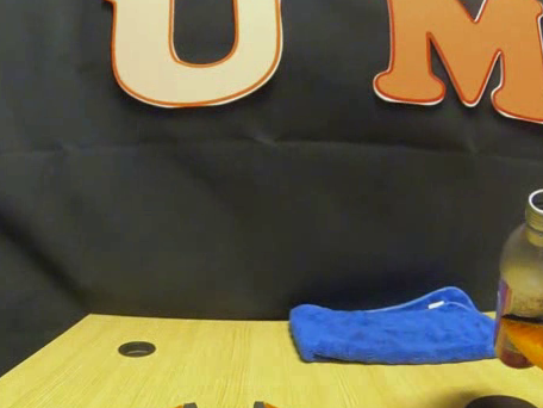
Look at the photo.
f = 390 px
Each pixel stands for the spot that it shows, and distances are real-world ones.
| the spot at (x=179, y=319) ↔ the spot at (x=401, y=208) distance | 0.433 m |
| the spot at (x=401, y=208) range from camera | 0.596 m |
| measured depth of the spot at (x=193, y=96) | 0.560 m |
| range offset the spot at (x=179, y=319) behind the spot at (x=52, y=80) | 0.092 m |
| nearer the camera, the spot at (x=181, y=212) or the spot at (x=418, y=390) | the spot at (x=418, y=390) |
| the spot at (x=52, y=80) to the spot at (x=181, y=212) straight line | 0.338 m |
